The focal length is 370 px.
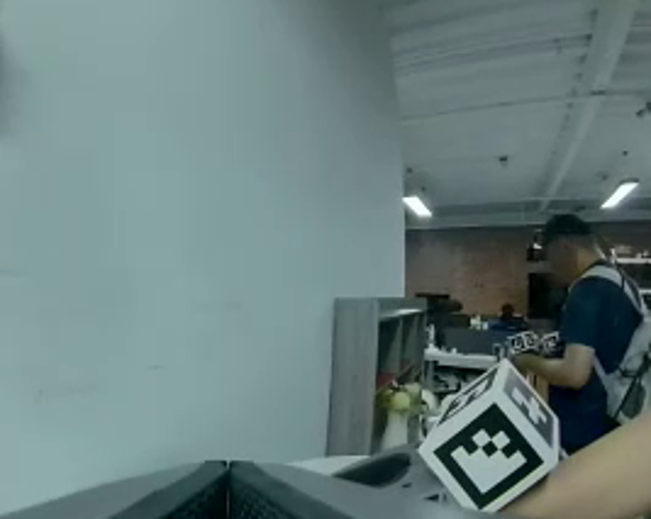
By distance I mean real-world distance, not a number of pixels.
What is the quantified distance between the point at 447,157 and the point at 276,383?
3.71 meters

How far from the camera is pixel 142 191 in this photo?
48.8 centimetres

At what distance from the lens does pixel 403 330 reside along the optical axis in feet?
4.79

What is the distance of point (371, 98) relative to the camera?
164.3 cm

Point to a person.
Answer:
(603, 359)

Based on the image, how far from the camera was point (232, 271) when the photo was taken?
0.68 meters

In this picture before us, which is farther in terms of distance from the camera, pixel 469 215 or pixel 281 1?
pixel 469 215

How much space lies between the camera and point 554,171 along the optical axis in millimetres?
4283

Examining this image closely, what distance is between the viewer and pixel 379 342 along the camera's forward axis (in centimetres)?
122.2

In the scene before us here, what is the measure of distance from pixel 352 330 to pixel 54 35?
0.99 m

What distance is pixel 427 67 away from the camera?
2429 mm

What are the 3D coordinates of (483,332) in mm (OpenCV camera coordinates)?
(1551, 681, 3584)

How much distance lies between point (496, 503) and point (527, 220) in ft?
18.52

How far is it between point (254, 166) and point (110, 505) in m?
0.74

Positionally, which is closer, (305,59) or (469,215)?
(305,59)

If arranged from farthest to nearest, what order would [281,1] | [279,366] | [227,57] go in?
[281,1]
[279,366]
[227,57]

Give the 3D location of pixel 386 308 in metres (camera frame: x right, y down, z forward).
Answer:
(0.212, 0.166, 1.297)

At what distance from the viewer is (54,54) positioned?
1.157 feet
